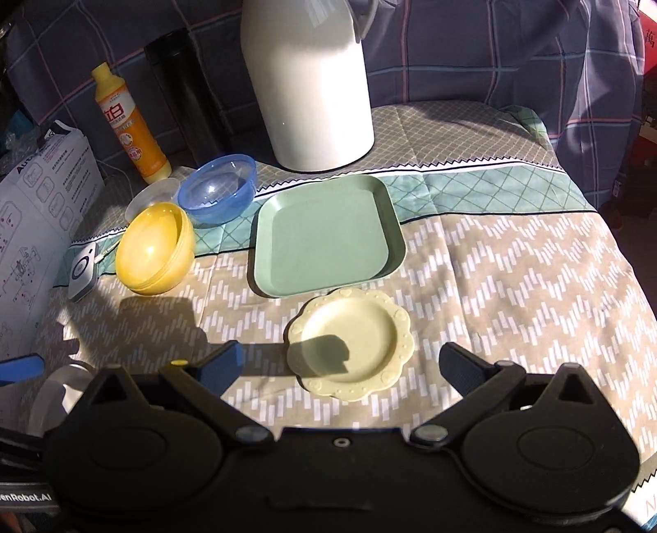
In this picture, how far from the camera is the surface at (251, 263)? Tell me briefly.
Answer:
The camera is 30.3 centimeters from the surface at (251, 263).
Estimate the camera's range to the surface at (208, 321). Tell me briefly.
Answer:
The camera is 26.7 centimeters from the surface at (208, 321).
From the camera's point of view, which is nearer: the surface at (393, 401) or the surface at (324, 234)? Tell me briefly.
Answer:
Pretty sure it's the surface at (393, 401).
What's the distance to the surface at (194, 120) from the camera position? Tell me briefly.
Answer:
Around 37.3 centimeters.
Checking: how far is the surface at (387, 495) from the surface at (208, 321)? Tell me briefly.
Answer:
About 26.3 centimeters apart.
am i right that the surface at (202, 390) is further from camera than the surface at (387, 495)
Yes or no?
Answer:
yes
